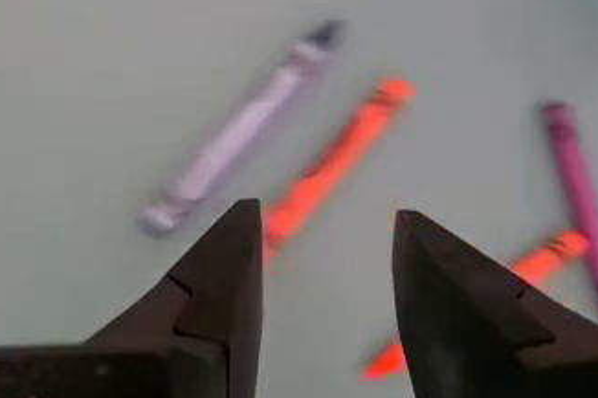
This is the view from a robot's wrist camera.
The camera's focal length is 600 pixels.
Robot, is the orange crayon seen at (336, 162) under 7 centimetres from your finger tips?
no
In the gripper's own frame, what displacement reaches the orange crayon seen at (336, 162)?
right 1.0 centimetres; down 2.3 centimetres; forward 8.9 centimetres
